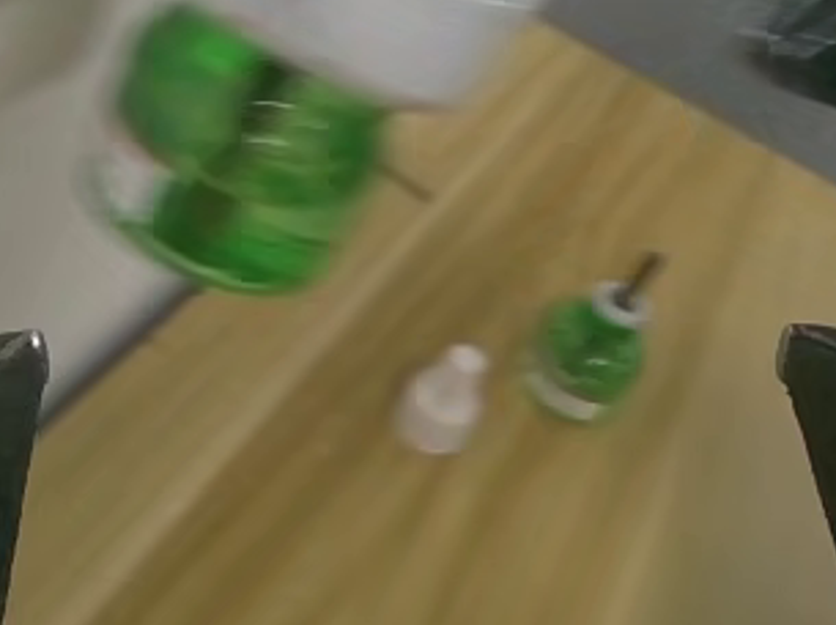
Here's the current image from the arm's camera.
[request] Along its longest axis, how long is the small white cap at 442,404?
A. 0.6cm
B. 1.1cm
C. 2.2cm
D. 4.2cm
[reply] D
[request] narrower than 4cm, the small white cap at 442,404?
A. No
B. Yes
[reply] B
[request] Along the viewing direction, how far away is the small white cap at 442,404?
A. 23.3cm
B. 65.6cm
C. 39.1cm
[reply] C
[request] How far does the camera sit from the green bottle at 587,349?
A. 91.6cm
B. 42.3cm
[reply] B
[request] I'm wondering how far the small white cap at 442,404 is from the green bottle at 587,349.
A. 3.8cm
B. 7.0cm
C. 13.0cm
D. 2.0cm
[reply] B
